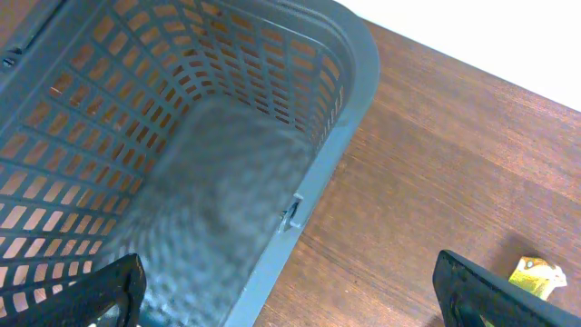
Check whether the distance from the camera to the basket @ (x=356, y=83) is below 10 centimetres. No.
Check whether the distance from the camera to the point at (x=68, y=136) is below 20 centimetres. No.
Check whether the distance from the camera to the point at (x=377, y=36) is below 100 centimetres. Yes.
